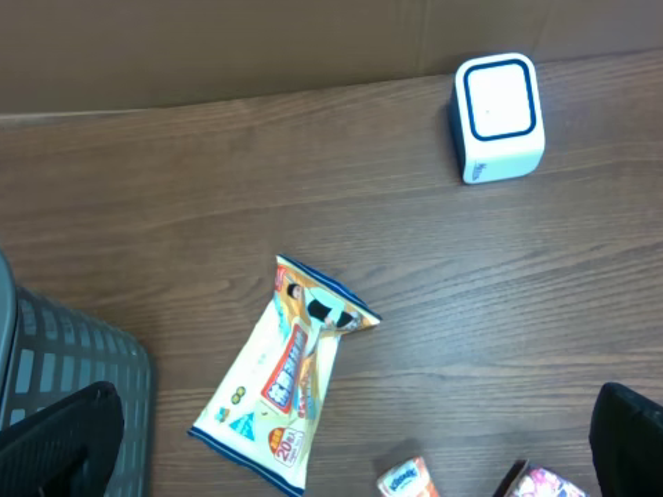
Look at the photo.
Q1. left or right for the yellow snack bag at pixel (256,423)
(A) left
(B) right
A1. A

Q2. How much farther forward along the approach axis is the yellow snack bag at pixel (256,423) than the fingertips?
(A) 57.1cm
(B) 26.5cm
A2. B

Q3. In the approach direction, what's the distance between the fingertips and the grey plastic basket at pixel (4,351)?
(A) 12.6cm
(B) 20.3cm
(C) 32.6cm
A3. A

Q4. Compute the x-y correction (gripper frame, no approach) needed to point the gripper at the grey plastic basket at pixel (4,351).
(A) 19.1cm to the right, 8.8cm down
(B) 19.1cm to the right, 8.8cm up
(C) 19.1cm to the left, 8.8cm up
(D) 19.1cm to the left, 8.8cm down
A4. D

